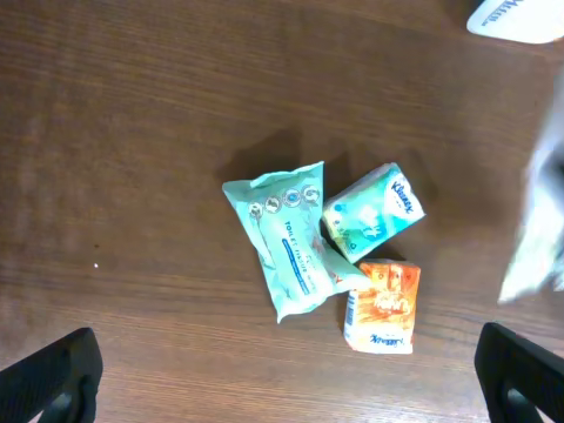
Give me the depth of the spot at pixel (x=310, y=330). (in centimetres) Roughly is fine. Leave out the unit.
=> 33
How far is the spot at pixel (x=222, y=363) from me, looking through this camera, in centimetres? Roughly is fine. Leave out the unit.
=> 33
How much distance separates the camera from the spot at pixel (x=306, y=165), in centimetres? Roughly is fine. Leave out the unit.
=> 33
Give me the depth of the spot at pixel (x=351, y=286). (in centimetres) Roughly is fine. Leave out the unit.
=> 30
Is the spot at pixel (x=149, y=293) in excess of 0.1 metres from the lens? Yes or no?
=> yes
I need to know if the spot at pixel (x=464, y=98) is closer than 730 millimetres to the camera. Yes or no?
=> yes
